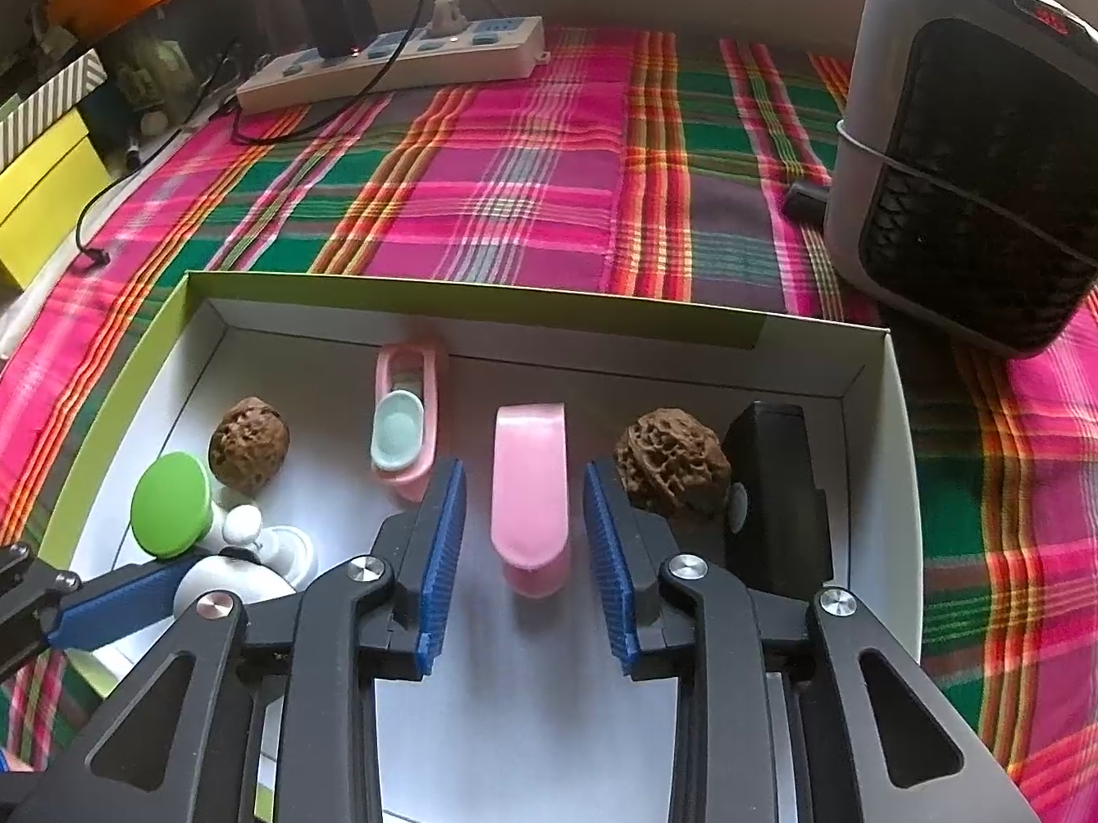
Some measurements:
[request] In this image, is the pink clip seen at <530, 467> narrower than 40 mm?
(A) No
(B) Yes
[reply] B
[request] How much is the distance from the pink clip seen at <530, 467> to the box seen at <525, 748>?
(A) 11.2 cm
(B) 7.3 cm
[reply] B
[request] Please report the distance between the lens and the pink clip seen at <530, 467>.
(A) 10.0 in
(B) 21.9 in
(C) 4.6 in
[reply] C
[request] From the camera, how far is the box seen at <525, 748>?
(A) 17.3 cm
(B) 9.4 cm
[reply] B
